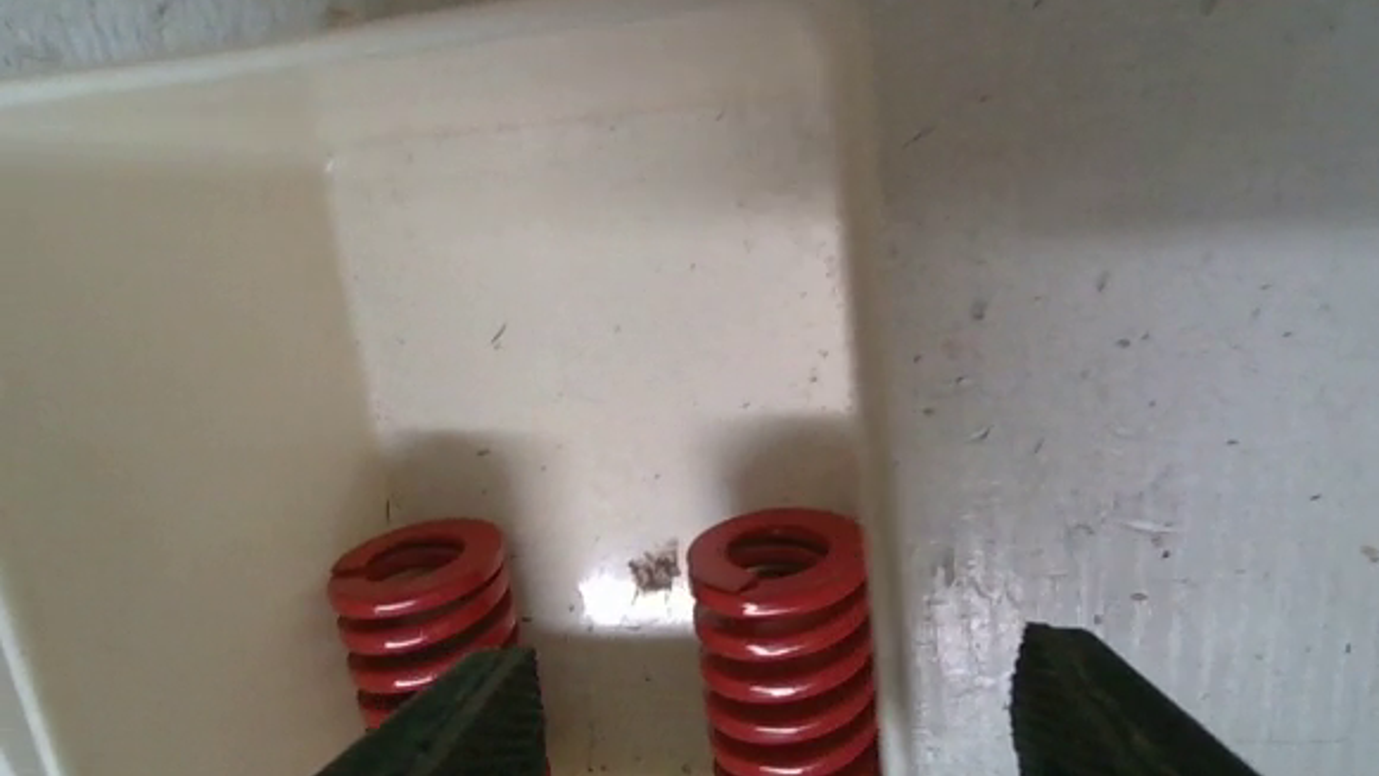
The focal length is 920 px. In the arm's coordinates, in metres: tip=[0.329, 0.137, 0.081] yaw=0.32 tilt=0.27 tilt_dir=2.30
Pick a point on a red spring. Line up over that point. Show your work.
Red spring: at (777, 575)
Spot straight below the gripper: (808, 469)
Offset right in the picture ≈ -0.004 m
Offset up in the picture ≈ -0.013 m
Picture right, in the arm's axes = (cos(yaw), sin(yaw)) = (cos(0.32), sin(0.32)) = (0.949, 0.315)
Picture up, in the arm's axes = (-sin(yaw), cos(yaw)) = (-0.315, 0.949)
Move = offset right · picture right + offset up · picture up = -0.004 · (0.949, 0.315) + (-0.013) · (-0.315, 0.949) = (0.000, -0.014) m
Goal = tip + move = (0.329, 0.137) + (0.000, -0.014) = (0.329, 0.123) m
Distance to move = √(0.000² + (-0.014)²) = 0.014 m
Lined up to begin with (within 0.02 m)? 0.014 < 0.02, so yes
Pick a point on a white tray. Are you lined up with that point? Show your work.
White tray: at (504, 262)
Spot straight below the gripper: (808, 469)
Offset right in the picture ≈ -0.054 m
Offset up in the picture ≈ 0.036 m
Picture right, in the arm's axes = (cos(yaw), sin(yaw)) = (cos(0.32), sin(0.32)) = (0.949, 0.315)
Picture up, in the arm's axes = (-sin(yaw), cos(yaw)) = (-0.315, 0.949)
Move = offset right · picture right + offset up · picture up = -0.054 · (0.949, 0.315) + 0.036 · (-0.315, 0.949) = (-0.063, 0.017) m
Goal = tip + move = (0.329, 0.137) + (-0.063, 0.017) = (0.266, 0.154) m
Distance to move = √((-0.063)² + 0.017²) = 0.065 m
Lined up (within 0.02 m)? 0.065 ≥ 0.02, so no
